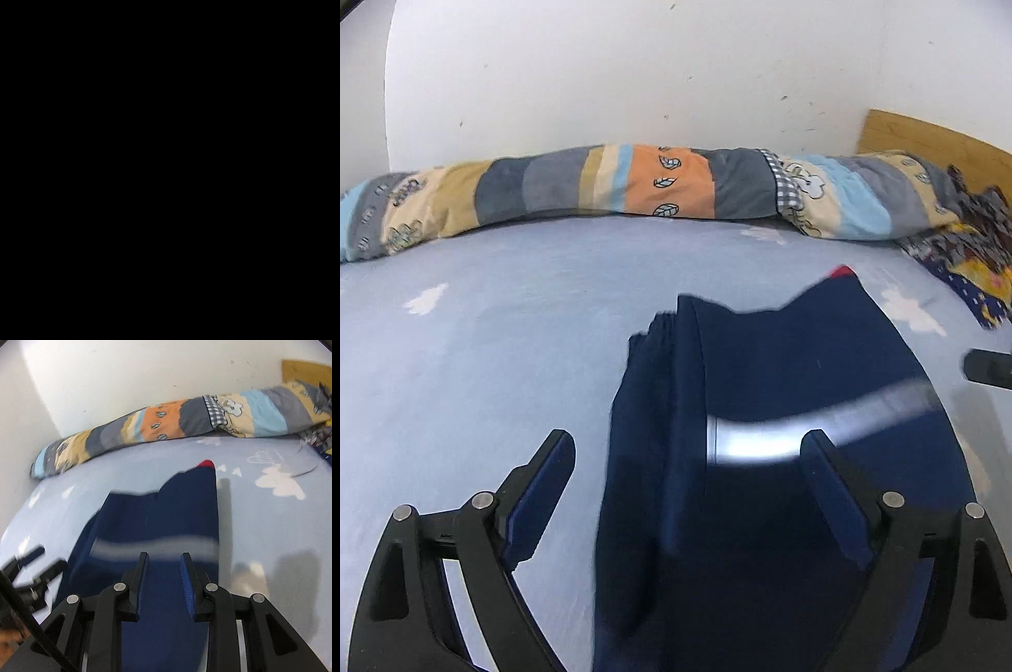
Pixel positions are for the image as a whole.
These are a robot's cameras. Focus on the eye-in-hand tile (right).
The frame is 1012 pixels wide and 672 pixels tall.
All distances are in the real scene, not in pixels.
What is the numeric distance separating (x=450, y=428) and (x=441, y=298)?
0.252 meters

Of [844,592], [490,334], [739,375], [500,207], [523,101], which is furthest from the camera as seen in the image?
[523,101]

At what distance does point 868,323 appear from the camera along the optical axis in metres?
0.267

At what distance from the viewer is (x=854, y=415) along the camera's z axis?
0.192 m

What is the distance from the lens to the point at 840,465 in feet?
0.268

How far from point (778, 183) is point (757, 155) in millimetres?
88

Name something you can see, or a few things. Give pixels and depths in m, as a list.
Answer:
- navy garment (794, 361): 0.241 m
- patchwork bolster (669, 181): 0.561 m
- blue bed sheet (458, 361): 0.276 m

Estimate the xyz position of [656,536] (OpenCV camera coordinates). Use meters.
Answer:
(-0.011, 0.101, 0.138)

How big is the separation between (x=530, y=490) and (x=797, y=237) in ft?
2.149

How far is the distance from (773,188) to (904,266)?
1.108 feet

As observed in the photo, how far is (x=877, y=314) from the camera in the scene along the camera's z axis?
284 mm

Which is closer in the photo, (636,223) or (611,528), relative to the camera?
(611,528)

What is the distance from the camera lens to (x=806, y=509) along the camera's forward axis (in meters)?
0.146

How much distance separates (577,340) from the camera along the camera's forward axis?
312 millimetres

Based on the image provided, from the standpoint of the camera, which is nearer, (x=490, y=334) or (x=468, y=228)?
(x=490, y=334)

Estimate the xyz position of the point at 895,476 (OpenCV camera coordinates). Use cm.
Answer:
(13.9, 8.8, 15.2)

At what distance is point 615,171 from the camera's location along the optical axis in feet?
1.815

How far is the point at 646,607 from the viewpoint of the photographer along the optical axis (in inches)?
4.34
